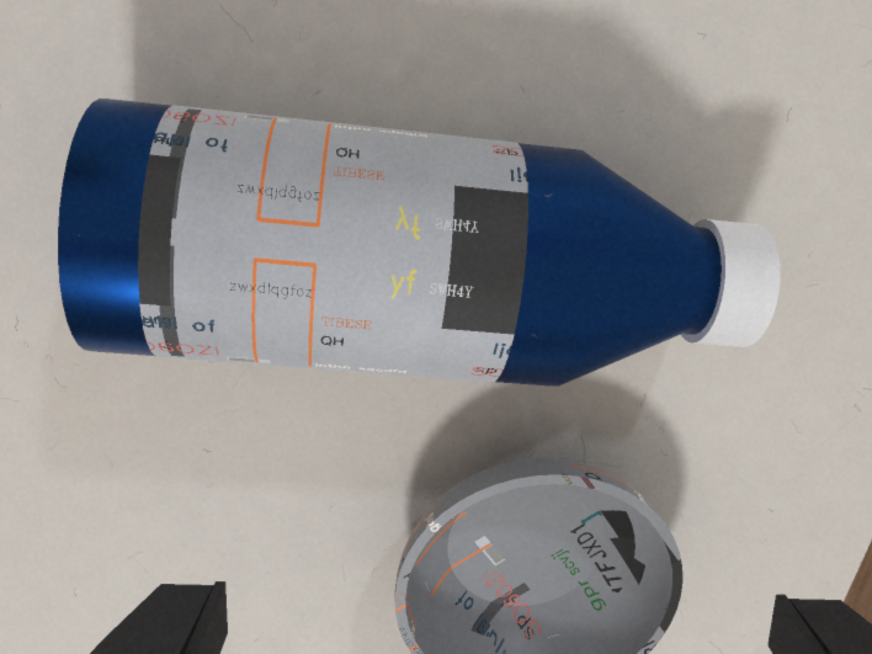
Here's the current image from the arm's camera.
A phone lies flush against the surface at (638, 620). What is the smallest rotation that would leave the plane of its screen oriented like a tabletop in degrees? 74°
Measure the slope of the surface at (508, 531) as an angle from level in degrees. 0°
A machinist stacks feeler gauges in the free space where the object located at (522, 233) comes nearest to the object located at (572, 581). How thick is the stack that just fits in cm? 3.1 cm
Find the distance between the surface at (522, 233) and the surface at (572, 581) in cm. 14.4 cm
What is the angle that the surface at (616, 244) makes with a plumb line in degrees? 50°
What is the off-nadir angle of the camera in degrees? 24°
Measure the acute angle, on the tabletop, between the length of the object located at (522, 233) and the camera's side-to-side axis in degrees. 7°
